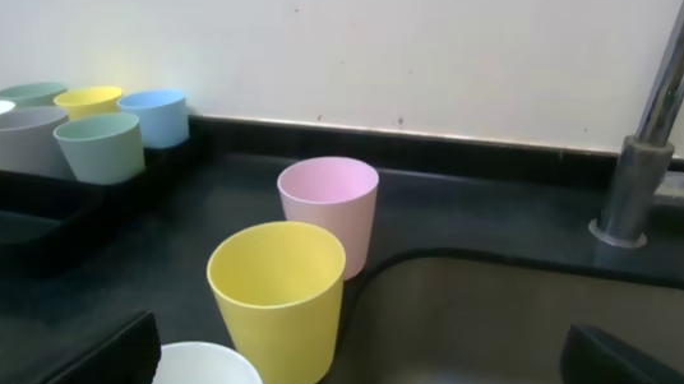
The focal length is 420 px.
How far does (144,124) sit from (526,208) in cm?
43.1

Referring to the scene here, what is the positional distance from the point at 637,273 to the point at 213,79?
50.2 cm

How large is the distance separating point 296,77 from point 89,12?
284 mm

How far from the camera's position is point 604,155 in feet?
1.408

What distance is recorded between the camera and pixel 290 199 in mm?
300

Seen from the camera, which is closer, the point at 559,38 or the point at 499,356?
the point at 499,356

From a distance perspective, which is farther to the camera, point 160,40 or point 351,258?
point 160,40

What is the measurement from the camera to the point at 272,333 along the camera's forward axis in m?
0.215

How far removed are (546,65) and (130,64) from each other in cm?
51.2

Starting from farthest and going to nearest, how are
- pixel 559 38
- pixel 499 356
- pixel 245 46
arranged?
pixel 245 46 > pixel 559 38 > pixel 499 356

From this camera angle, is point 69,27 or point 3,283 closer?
point 3,283

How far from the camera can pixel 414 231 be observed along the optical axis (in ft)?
1.294

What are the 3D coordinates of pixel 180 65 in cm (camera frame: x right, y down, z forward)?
(-20.5, -16.1, 54.4)

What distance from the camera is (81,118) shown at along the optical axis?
1.610 ft

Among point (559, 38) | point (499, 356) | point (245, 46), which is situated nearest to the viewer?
point (499, 356)

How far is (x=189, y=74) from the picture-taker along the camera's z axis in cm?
54.7

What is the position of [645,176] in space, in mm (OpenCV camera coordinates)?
(252, -13, 332)

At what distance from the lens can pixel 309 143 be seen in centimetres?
52.3

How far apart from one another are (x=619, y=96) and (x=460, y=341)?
0.306 meters

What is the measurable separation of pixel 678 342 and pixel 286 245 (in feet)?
1.010

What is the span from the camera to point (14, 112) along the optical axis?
0.477 meters

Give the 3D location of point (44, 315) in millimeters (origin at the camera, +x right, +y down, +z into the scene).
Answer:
(-222, 92, 321)

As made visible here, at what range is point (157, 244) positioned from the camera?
15.52 inches
